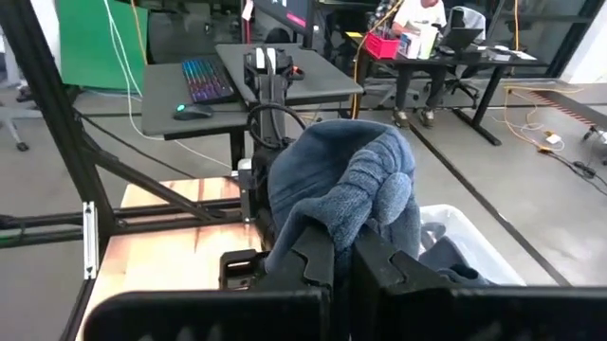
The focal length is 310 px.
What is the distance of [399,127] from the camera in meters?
3.135

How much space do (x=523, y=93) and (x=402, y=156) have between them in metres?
5.171

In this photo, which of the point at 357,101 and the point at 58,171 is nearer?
the point at 58,171

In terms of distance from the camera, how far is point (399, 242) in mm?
111

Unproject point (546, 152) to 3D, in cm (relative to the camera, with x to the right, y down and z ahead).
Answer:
(232.2, -18.0, 295.6)

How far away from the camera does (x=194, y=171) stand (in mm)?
2295

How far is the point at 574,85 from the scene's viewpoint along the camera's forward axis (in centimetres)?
449.3

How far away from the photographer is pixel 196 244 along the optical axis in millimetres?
709

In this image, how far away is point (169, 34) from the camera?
12.022ft

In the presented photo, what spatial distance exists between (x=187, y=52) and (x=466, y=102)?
3.460 m

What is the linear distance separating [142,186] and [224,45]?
1014 mm

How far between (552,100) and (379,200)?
17.219 feet

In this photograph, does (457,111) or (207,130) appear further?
(457,111)

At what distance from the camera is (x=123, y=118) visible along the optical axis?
284.1 cm

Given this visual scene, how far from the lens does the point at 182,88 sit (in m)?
1.220

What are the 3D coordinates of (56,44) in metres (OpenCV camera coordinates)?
(-2.480, -1.236, 2.980)

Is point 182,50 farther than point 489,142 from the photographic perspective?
Yes

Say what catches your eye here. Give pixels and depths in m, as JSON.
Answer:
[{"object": "cap", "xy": [353, 220], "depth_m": 0.089}]
